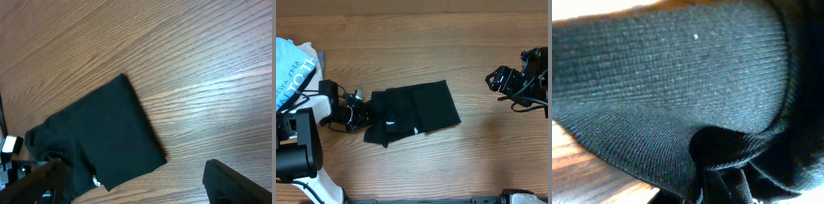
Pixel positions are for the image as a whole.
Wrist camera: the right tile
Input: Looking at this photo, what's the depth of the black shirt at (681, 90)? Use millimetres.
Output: 70 millimetres
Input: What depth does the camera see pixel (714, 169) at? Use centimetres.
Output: 8.3 centimetres
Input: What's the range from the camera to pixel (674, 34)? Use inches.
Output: 2.5 inches
